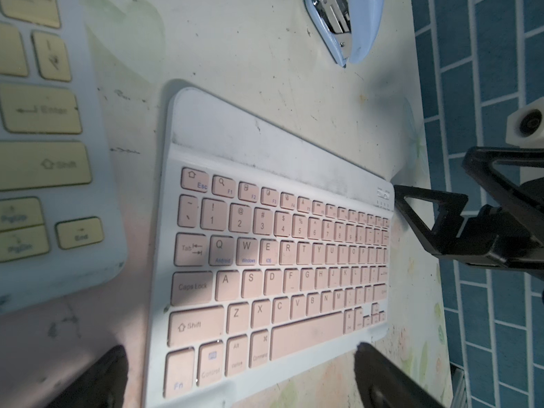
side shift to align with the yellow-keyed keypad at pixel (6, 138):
left 3.0 inches
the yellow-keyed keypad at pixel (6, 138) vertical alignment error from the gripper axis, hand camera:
up 3.0 inches
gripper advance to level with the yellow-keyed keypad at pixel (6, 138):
0.6 inches
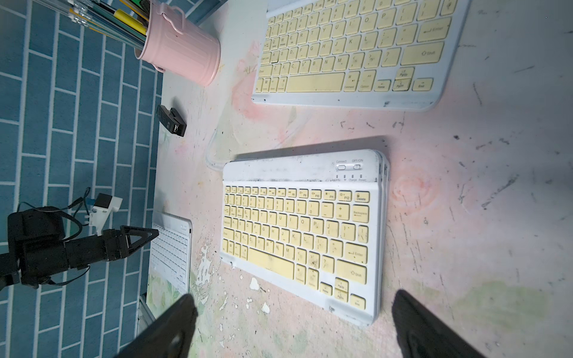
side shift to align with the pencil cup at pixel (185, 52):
left 7.3 inches
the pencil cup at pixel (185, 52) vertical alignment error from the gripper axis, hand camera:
up 4.9 inches
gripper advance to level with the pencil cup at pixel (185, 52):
13.7 inches
